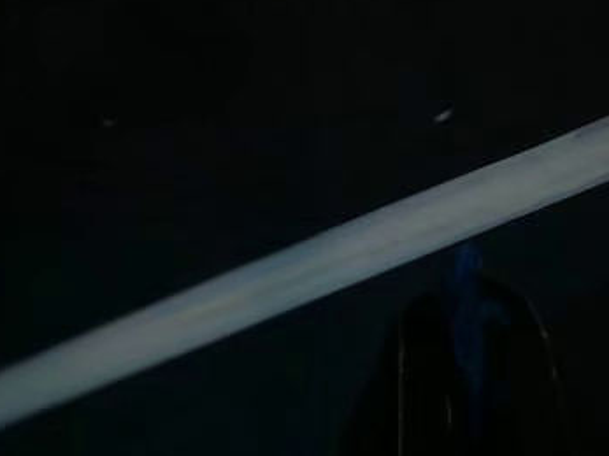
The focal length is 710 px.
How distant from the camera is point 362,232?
627mm

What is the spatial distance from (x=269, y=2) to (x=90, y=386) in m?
0.448

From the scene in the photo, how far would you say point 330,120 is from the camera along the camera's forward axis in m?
0.575

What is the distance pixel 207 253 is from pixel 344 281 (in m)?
0.126

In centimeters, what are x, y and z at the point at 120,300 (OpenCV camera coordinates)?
(-17.1, 6.8, 70.1)

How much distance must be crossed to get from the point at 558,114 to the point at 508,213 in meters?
0.097

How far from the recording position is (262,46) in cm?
54.6

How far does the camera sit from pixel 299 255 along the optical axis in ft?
2.124

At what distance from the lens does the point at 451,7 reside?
52.3 centimetres

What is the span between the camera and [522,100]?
0.558m

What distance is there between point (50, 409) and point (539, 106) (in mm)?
585

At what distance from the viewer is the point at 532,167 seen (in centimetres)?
58.7

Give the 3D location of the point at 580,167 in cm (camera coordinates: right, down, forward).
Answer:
(23.7, -5.2, 58.7)

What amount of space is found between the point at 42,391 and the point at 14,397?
0.105 feet

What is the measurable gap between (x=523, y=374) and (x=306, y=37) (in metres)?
0.489

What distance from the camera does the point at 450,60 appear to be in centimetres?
54.3

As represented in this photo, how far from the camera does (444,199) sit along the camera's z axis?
23.69 inches

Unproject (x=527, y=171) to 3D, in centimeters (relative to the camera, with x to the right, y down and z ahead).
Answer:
(19.0, -4.9, 58.8)
